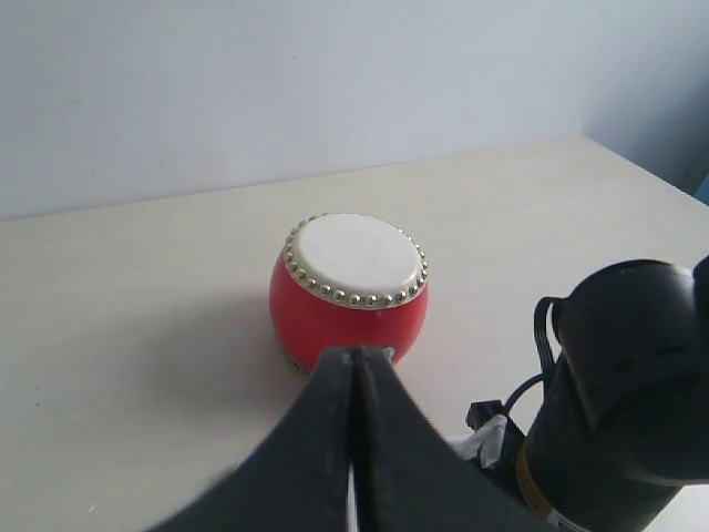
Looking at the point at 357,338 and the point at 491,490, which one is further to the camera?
the point at 357,338

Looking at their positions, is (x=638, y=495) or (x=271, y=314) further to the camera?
(x=271, y=314)

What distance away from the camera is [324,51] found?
25.35 inches

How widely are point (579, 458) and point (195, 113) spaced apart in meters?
0.519

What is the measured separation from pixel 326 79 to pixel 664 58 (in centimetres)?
71.0

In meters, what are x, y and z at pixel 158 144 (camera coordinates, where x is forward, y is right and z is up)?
(0.610, -0.215, 0.108)

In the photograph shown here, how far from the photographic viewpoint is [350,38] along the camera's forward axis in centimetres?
65.2

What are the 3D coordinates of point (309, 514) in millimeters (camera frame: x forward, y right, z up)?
(60, -5, -30)

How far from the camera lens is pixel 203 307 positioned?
51.4cm

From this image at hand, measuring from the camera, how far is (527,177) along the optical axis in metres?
0.855

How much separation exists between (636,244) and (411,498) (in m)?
0.771

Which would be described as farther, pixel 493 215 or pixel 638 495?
pixel 493 215

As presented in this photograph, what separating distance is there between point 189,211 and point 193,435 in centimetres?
30.2

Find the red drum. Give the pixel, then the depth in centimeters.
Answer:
(348, 295), 39.7 centimeters

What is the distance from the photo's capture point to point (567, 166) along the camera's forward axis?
0.911 meters

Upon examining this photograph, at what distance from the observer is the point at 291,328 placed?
43.2cm

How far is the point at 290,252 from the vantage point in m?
0.442

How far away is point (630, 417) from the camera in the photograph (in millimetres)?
198
